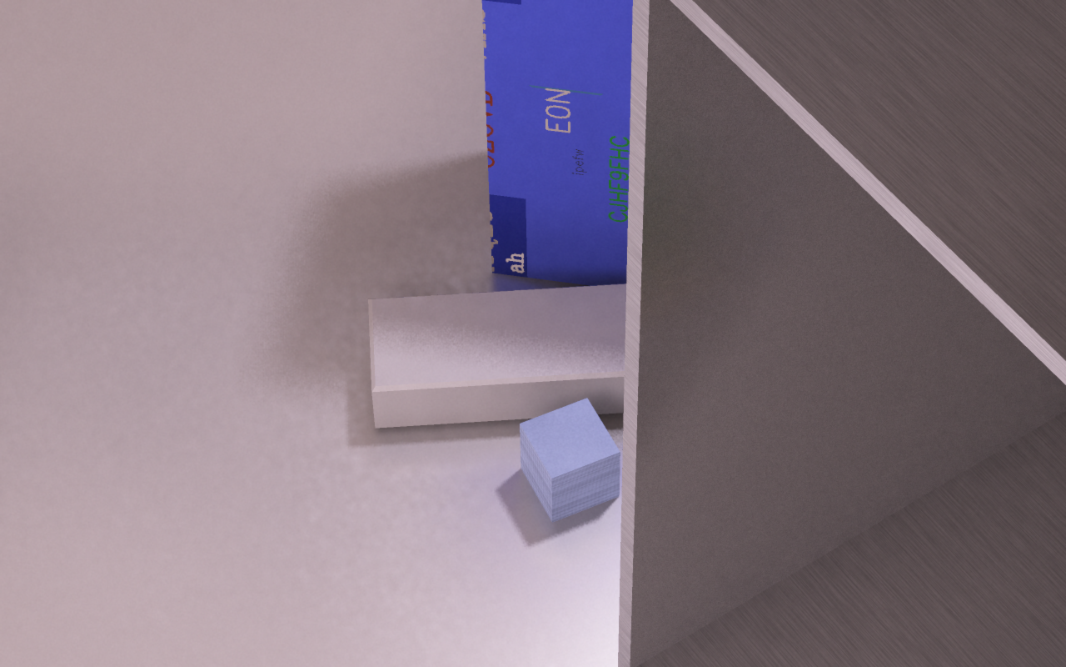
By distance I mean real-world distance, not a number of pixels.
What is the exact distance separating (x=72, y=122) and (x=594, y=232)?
21.4 cm

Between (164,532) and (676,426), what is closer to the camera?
(676,426)

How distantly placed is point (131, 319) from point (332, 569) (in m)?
0.131

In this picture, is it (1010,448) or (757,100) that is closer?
(757,100)

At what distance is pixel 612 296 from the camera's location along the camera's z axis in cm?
92.5

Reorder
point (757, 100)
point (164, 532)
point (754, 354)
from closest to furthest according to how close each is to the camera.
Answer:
point (757, 100) < point (754, 354) < point (164, 532)

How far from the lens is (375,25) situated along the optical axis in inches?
41.05

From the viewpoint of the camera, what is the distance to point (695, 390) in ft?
2.480

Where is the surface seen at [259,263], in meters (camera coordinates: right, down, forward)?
(-0.098, -0.025, 0.966)

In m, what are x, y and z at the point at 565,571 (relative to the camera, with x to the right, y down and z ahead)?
(0.011, 0.078, 0.881)

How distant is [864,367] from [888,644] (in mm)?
102

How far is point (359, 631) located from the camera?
867mm

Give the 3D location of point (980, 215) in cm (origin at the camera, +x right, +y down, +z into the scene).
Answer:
(9.4, -2.5, 56.4)

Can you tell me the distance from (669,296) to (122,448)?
27.1cm

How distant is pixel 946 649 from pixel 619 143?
198mm

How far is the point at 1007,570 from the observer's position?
871mm

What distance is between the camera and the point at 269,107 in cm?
101.6

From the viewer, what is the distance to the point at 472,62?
1.029 metres

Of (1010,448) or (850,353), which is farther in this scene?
(1010,448)

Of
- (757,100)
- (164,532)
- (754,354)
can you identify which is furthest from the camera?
(164,532)

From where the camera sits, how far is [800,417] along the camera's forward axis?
0.803m

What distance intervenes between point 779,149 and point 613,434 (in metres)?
0.235

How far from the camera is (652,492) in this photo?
78.0 centimetres
